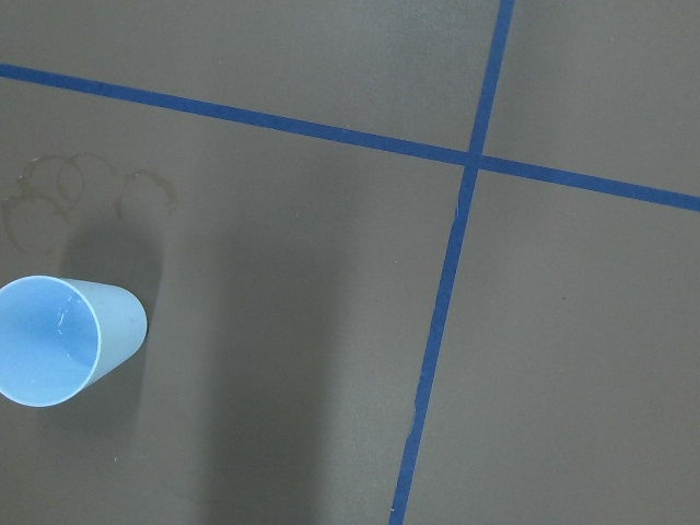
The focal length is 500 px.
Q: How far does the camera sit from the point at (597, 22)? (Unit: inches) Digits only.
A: 14.0
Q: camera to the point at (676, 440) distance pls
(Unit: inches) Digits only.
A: 14.1
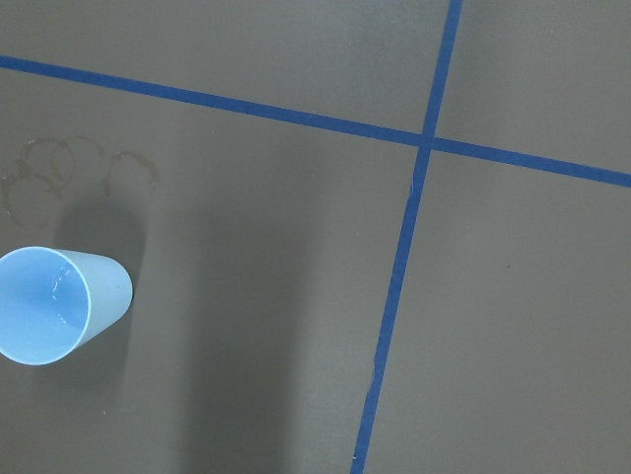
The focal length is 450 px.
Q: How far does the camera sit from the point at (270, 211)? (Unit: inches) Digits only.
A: 14.6
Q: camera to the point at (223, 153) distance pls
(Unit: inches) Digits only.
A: 14.6
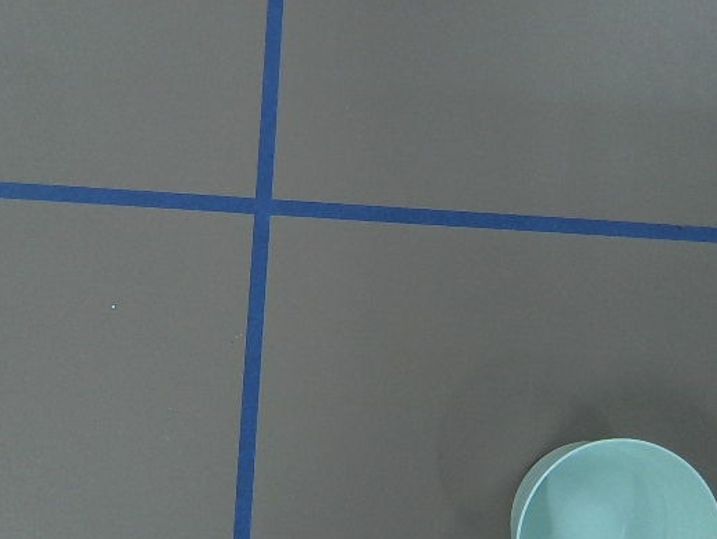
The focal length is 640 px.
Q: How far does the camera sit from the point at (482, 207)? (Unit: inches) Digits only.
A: 16.2
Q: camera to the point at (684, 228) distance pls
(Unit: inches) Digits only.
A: 16.6
